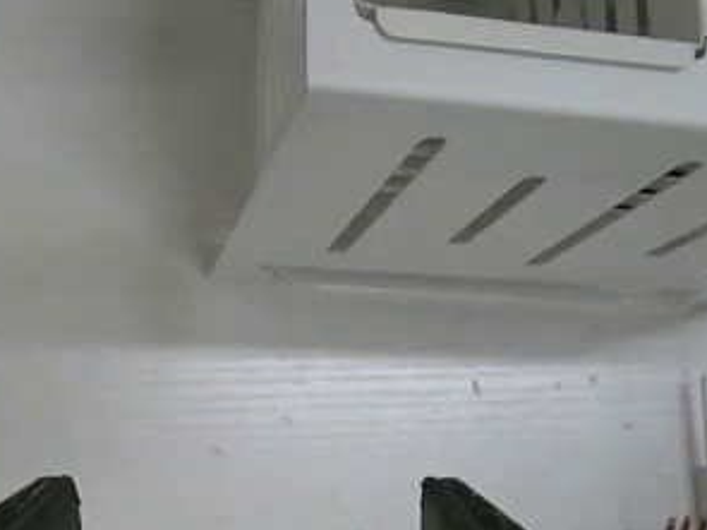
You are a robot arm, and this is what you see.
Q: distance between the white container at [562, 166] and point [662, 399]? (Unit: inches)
5.8 inches.

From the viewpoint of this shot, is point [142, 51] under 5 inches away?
No.

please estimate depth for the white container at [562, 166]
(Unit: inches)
8.6 inches.

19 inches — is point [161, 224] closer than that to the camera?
Yes.

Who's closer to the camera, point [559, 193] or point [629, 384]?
Point [559, 193].

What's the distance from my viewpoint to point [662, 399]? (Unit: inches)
13.1 inches.

